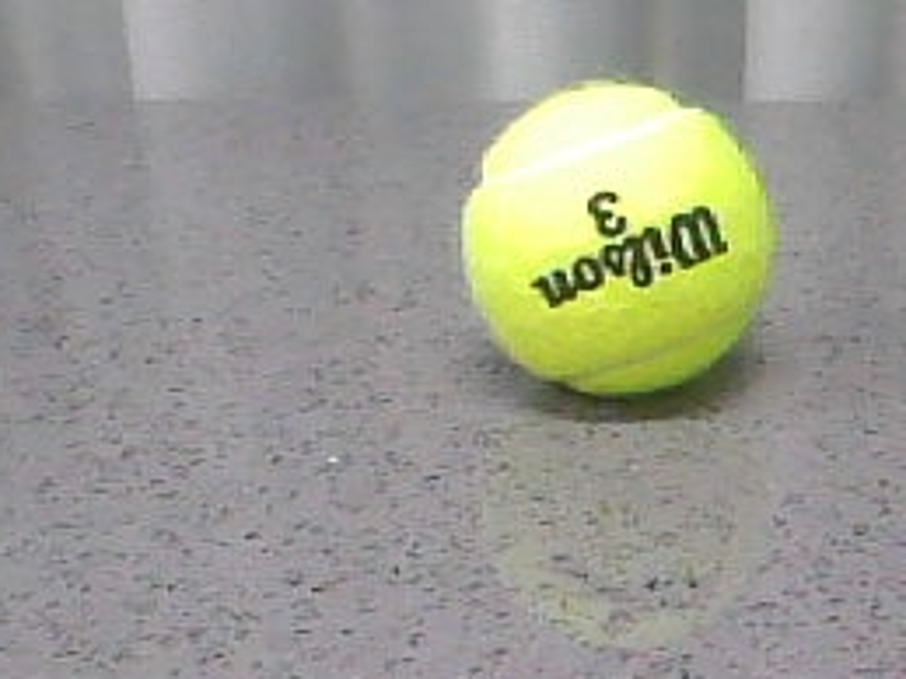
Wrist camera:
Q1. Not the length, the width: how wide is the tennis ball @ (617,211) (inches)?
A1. 2.5

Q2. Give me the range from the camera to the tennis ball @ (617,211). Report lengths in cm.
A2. 35.1

